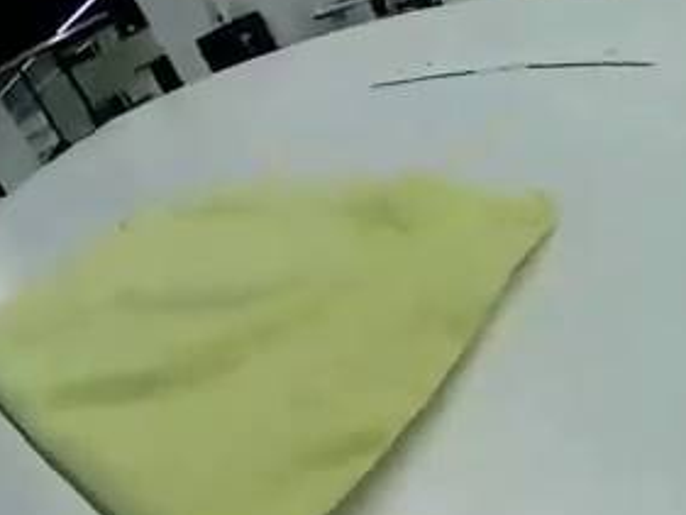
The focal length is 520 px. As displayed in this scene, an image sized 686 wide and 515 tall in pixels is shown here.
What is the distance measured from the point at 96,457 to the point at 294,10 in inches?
111.97

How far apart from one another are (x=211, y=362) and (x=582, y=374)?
0.139 m

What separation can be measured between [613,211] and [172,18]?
10.315 ft

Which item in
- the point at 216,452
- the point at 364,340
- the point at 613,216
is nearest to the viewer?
the point at 216,452

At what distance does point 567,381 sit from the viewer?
0.145 meters

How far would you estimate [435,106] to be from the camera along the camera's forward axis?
1.363 feet

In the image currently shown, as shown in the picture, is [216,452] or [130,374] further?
[130,374]

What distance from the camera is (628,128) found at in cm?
27.3

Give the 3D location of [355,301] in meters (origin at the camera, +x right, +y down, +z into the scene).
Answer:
(0.005, 0.017, 0.203)

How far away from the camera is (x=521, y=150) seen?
0.290m

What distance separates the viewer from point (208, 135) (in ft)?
2.157

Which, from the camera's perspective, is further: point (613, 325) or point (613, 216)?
point (613, 216)

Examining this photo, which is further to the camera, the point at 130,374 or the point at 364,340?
the point at 130,374

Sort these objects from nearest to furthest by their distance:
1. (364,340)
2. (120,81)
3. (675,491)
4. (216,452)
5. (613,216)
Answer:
(675,491) → (216,452) → (364,340) → (613,216) → (120,81)

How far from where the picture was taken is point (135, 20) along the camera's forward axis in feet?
10.164

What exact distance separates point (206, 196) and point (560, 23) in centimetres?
48.9

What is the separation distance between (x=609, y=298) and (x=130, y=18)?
3700 millimetres

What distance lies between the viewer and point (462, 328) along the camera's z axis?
169mm

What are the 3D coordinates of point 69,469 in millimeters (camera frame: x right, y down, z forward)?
(-111, 85, 176)

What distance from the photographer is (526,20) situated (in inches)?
24.63

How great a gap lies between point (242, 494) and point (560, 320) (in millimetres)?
119

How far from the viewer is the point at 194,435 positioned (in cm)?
16.5

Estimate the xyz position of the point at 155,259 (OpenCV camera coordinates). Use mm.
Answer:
(-123, 0, 325)
